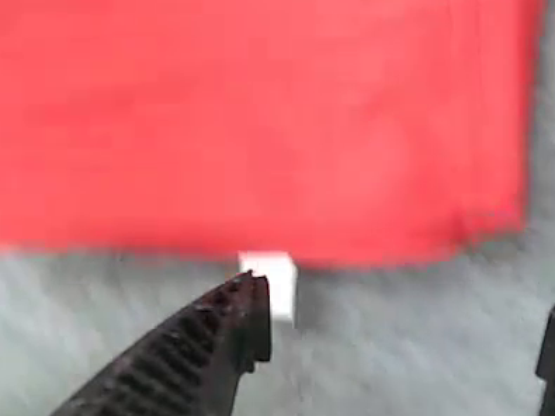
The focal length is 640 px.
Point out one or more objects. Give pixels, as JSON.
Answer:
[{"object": "small white tag", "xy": [274, 278]}]

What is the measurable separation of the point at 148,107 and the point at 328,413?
0.113 meters

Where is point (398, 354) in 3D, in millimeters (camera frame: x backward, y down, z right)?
(-200, 46, 38)

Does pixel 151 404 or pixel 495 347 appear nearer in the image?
pixel 151 404

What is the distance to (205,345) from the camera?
0.113 m

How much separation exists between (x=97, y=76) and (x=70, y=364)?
0.101 meters

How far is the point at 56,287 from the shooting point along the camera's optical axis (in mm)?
223

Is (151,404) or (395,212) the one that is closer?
(151,404)

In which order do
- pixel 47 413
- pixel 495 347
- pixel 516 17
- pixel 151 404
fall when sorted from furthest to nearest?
pixel 47 413
pixel 495 347
pixel 516 17
pixel 151 404

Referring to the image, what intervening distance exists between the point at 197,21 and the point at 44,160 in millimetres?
65

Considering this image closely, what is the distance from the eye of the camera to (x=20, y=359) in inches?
9.07

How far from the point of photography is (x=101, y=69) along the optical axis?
195 mm

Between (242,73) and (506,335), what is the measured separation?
11.2 cm

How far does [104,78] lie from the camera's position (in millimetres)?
196

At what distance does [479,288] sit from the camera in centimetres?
19.1

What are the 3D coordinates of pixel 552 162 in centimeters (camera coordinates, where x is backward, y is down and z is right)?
(-18.1, -1.3, 7.9)

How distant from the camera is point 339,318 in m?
0.203

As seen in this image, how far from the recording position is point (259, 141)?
7.36 inches
